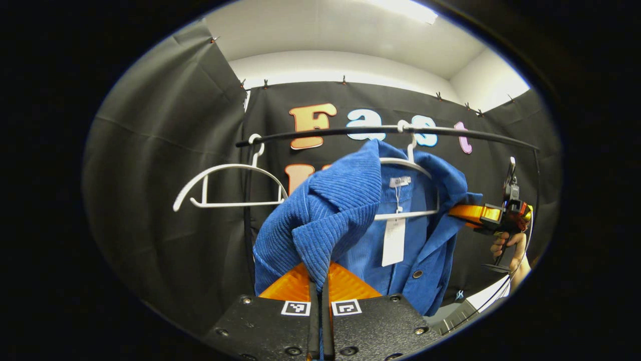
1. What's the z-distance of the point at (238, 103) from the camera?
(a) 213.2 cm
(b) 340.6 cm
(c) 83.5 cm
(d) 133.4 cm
(c) 83.5 cm
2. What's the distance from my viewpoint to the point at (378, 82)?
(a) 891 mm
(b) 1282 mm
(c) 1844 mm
(a) 891 mm
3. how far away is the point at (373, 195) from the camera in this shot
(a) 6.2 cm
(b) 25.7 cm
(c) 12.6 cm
(c) 12.6 cm
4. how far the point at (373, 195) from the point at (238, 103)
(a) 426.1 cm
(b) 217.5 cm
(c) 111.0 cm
(c) 111.0 cm
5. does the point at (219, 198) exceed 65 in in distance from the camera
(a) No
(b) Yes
(a) No
